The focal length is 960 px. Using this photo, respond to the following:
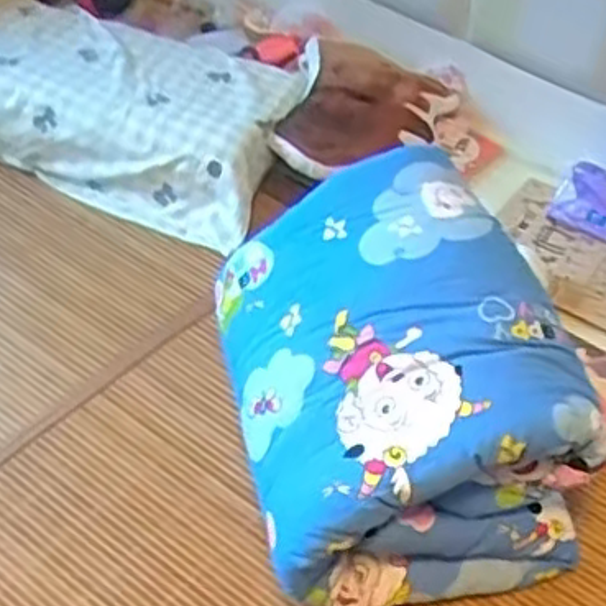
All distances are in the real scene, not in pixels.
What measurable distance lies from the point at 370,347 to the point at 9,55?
0.879 meters

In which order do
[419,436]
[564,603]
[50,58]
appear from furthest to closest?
[50,58] → [564,603] → [419,436]

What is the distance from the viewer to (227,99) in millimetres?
1427

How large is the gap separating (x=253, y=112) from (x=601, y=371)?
2.088 ft

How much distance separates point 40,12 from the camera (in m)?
1.619

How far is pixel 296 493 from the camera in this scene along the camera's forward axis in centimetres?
86.3

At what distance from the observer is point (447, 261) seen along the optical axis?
0.911 m

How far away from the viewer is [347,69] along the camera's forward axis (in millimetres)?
1451

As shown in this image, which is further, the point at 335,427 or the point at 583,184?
the point at 583,184

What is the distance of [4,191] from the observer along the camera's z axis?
4.631ft

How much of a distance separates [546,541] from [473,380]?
20.7 centimetres

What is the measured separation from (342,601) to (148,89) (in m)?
0.839

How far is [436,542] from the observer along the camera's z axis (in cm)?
89.2

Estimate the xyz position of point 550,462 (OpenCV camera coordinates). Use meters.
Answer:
(0.230, 0.148, 0.866)

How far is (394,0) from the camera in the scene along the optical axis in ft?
4.896

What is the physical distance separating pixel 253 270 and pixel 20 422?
0.338 meters

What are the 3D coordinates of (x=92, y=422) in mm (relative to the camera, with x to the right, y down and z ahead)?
(-241, 139, 1123)

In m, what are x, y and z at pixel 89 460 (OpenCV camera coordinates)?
(-0.238, 0.177, 1.084)

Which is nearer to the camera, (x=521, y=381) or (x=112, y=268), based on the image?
(x=521, y=381)

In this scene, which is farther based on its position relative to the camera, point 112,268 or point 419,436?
point 112,268

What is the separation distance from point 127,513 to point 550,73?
84.3 cm

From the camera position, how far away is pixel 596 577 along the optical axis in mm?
937

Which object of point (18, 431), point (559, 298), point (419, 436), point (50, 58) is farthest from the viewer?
point (50, 58)
